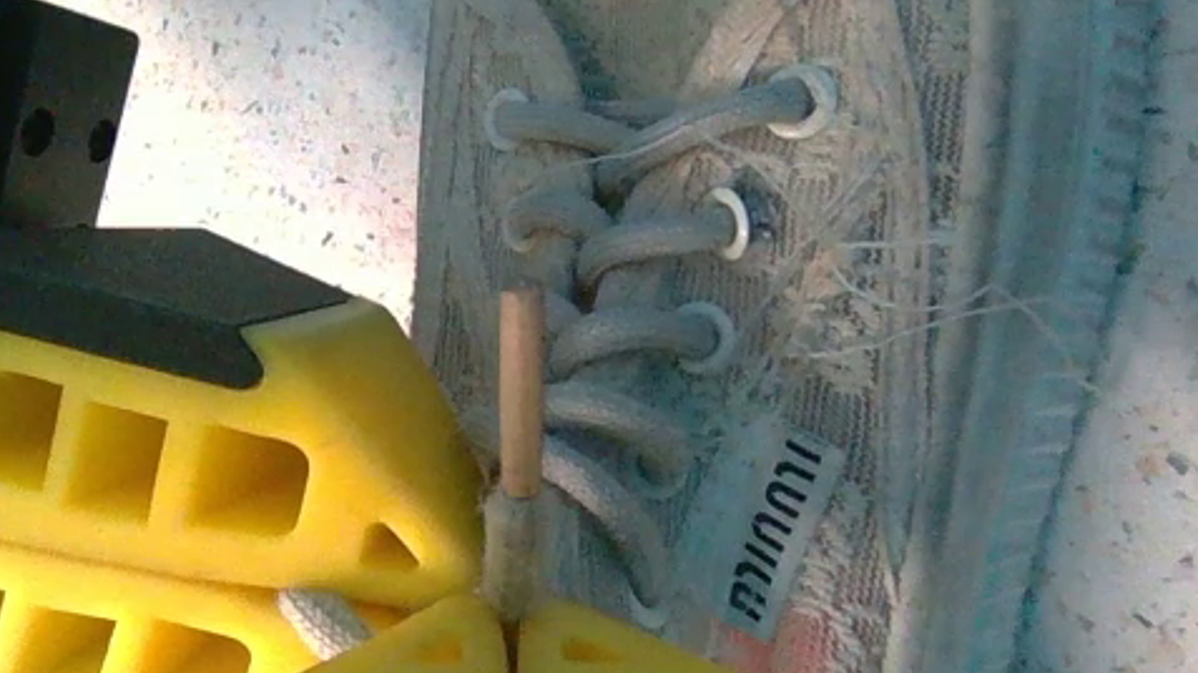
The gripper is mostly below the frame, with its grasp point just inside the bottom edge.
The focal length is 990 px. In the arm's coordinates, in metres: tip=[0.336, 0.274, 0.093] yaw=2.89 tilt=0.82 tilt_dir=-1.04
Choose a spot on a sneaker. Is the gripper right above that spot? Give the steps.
Sneaker: at (787, 76)
Going straight down, the gripper lands at: (647, 602)
Gap right in the image ≈ 0.014 m
Gap up in the image ≈ 0.061 m
Image right, in the arm's axes = (cos(yaw), sin(yaw)) = (cos(2.89), sin(2.89)) = (-0.969, 0.249)
Image up, in the arm's axes = (-sin(yaw), cos(yaw)) = (-0.249, -0.969)
Move = gap right · image right + gap up · image up = 0.014 · (-0.969, 0.249) + 0.061 · (-0.249, -0.969) = (-0.029, -0.056) m
Goal = tip + move = (0.336, 0.274) + (-0.029, -0.056) = (0.307, 0.218) m
Distance to move = √((-0.029)² + (-0.056)²) = 0.063 m
Lined up (within 0.02 m)? 0.063 ≥ 0.02, so no
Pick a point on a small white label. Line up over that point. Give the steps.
Small white label: at (759, 508)
Going straight down, the gripper lands at: (647, 602)
Gap right in the image ≈ 0.009 m
Gap up in the image ≈ 0.010 m
Image right, in the arm's axes = (cos(yaw), sin(yaw)) = (cos(2.89), sin(2.89)) = (-0.969, 0.249)
Image up, in the arm's axes = (-sin(yaw), cos(yaw)) = (-0.249, -0.969)
Move = gap right · image right + gap up · image up = 0.009 · (-0.969, 0.249) + 0.010 · (-0.249, -0.969) = (-0.011, -0.007) m
Goal = tip + move = (0.336, 0.274) + (-0.011, -0.007) = (0.325, 0.267) m
Distance to move = √((-0.011)² + (-0.007)²) = 0.013 m
Lined up before moving (within 0.02 m)? 0.013 < 0.02, so yes
